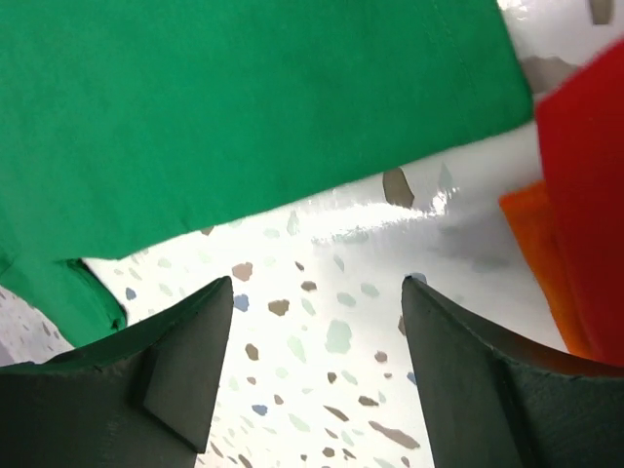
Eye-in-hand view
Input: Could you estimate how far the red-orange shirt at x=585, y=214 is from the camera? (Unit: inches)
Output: 4 in
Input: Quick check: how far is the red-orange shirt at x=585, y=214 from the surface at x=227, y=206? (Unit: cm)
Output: 17 cm
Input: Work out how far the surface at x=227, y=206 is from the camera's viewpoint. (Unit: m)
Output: 0.21 m
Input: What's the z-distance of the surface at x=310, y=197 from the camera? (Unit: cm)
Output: 18 cm
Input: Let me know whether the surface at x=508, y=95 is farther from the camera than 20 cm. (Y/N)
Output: N
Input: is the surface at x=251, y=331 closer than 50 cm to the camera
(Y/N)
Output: Y
